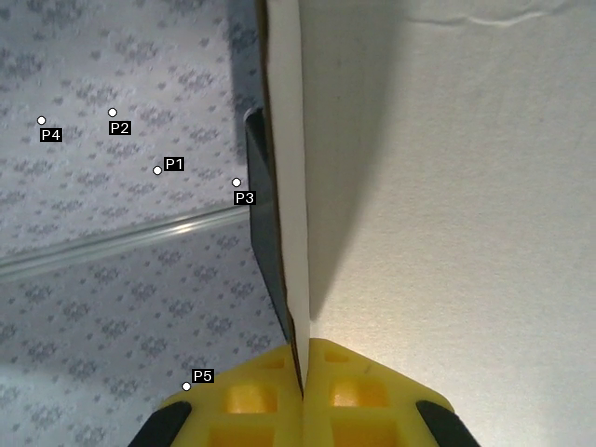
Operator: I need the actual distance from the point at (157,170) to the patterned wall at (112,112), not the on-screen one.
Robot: ~0.158 meters
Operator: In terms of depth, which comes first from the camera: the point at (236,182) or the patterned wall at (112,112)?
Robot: the patterned wall at (112,112)
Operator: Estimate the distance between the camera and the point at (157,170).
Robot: ~0.654 meters
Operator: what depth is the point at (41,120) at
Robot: ~0.482 meters
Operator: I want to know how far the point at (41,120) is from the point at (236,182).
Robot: ~0.364 meters
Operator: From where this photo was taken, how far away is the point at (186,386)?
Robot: ~0.683 meters
